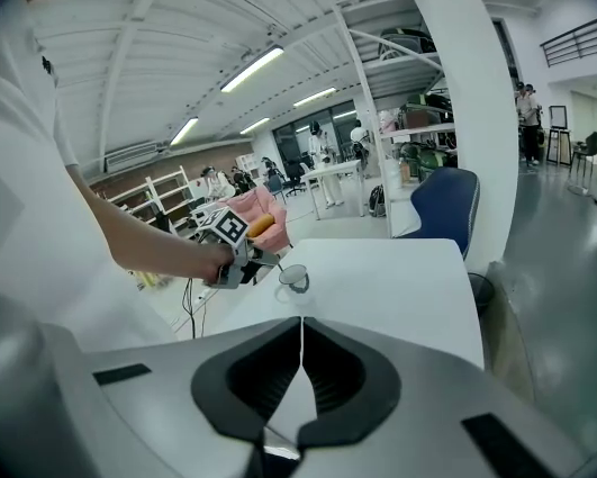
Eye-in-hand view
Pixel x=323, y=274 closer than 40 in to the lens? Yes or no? Yes.
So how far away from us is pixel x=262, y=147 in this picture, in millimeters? Roughly 5313 mm.
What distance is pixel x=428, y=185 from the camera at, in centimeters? Roughly 76.6 cm.
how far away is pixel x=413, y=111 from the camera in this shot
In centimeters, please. Roughly 72.0 cm.
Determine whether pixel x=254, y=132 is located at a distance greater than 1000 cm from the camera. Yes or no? No.
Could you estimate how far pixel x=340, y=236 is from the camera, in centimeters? Roughly 215.6 cm.
